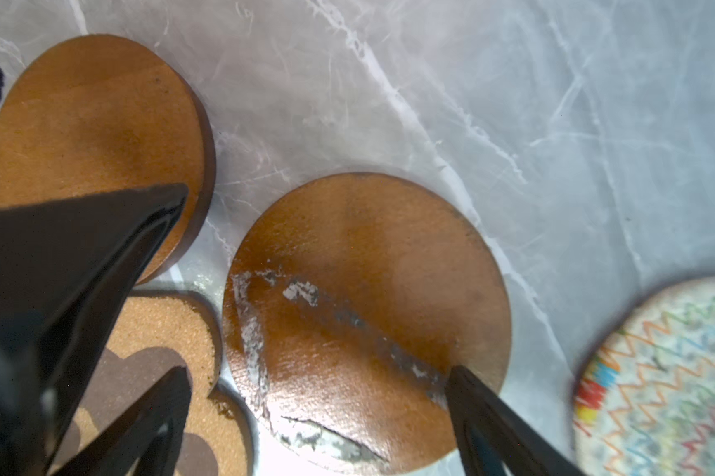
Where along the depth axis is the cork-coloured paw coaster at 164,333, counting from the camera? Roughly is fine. 0.12 m.
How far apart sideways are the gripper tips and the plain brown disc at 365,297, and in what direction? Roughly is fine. Right: 0.02 m.
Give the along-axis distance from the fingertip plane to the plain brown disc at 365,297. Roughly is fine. 0.02 m.
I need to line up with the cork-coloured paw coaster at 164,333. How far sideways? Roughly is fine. Left: 0.07 m.
